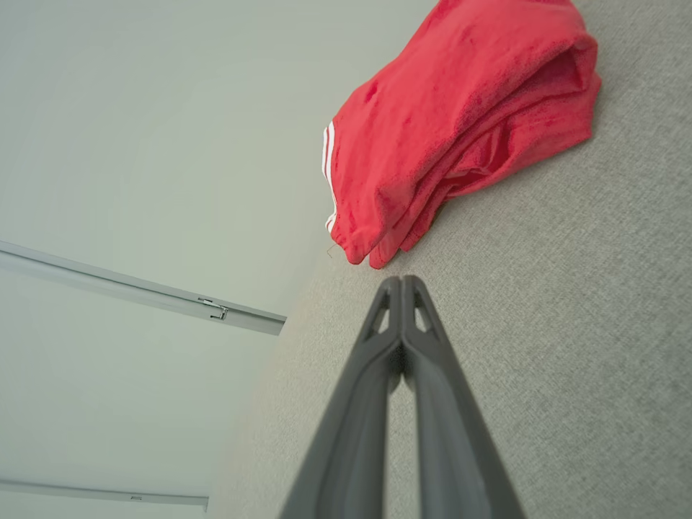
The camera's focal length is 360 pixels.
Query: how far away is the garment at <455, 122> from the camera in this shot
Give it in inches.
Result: 6.8
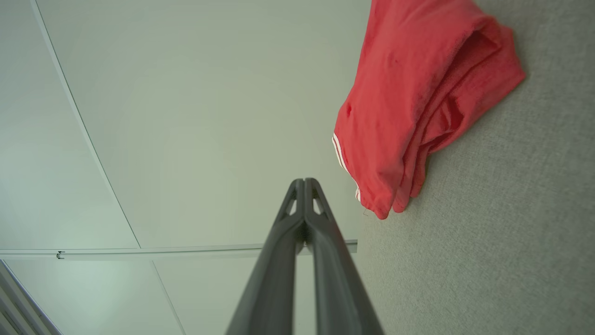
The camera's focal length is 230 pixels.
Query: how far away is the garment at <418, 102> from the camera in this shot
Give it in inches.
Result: 5.9
